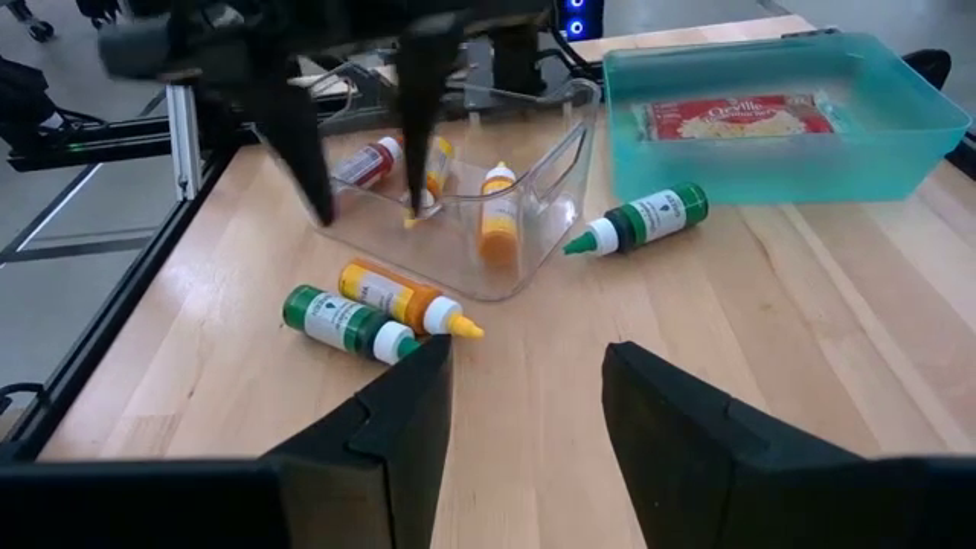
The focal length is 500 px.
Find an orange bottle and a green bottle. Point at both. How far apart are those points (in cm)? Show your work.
Orange bottle: at (412, 299), depth: about 34.2 cm
Green bottle: at (659, 214), depth: about 38.0 cm
Difference in the image plane: about 19.5 cm
Depth difference = 38.0 - 34.2 = 3.8 cm
Total distance = sqrt(difference in the image plane^2 + depth difference^2) = sqrt(19.5^2 + 3.8^2) = 19.9 cm
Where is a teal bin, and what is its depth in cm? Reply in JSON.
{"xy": [865, 162], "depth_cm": 37.8}
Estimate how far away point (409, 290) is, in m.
0.347
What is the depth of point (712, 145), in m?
0.380
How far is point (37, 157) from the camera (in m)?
0.617
